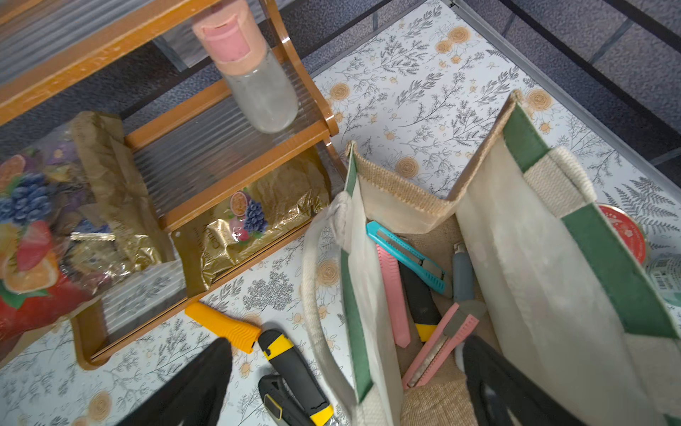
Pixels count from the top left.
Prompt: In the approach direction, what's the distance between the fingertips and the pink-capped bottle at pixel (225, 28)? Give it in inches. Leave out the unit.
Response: 6.3

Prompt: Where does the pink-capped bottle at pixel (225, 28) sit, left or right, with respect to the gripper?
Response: left

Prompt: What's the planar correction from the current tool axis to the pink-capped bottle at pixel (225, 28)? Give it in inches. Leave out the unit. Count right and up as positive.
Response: -3.6, 4.8

